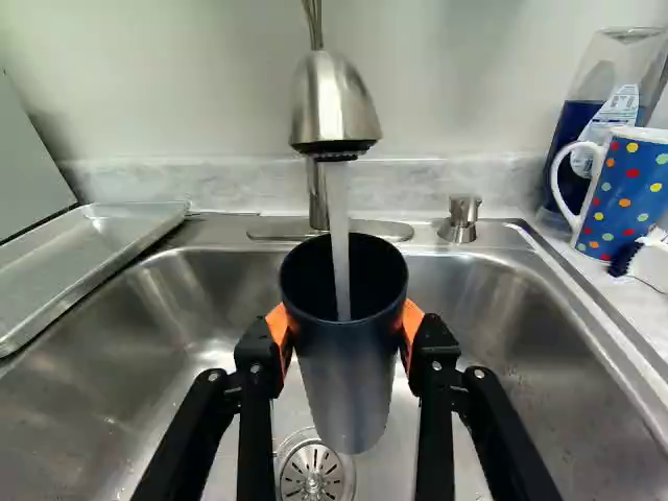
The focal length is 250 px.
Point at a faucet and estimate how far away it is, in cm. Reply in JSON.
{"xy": [334, 105], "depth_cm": 11.8}
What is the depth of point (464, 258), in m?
0.330
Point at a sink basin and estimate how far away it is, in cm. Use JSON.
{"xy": [208, 313], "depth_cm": 40.7}
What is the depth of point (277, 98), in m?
0.383
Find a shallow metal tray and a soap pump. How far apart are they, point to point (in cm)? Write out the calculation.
Shallow metal tray: at (95, 251), depth ≈ 36.2 cm
Soap pump: at (461, 218), depth ≈ 33.8 cm
Offset across the image ≈ 53.1 cm
Depth offset = 36.2 − 33.8 = 2.4 cm
Distance = √(offset across the image² + depth offset²) = √(53.1² + 2.4²) = 53.2 cm
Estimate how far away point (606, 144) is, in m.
0.264
